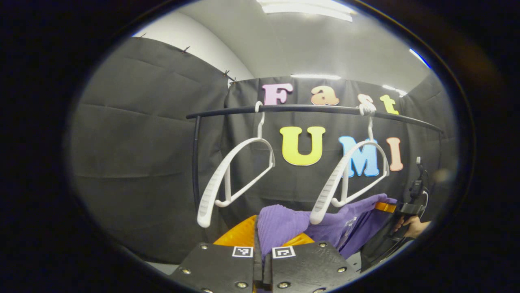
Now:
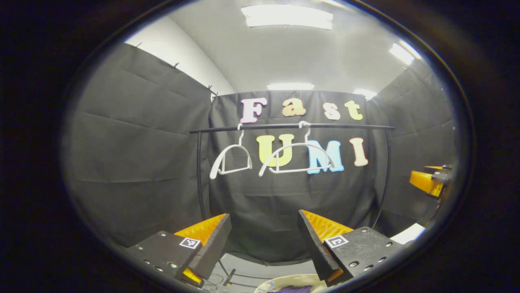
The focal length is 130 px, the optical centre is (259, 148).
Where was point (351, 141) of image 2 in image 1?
[388, 140]
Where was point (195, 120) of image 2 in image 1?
[207, 107]
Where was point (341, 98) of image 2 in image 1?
[376, 91]
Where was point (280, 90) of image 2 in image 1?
[306, 78]
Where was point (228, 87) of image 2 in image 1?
[248, 74]
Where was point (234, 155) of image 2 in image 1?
[252, 148]
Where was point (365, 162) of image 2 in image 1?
[401, 166]
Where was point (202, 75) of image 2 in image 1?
[218, 61]
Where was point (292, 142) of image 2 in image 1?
[323, 137]
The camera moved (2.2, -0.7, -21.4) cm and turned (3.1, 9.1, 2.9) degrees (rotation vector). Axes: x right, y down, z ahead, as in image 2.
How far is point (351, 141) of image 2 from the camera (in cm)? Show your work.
Same point in image 1: (388, 140)
Lens distortion: too large to triangulate
Depth ≈ 94.5 cm
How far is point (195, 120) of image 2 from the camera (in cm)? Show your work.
Same point in image 1: (207, 107)
Lens distortion: too large to triangulate
Depth ≈ 116.7 cm
